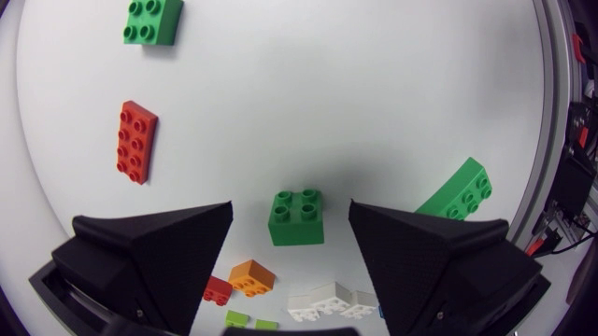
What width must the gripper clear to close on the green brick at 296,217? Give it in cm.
Probably around 3.1 cm.
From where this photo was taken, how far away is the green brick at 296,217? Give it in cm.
I'd say 12.0 cm.
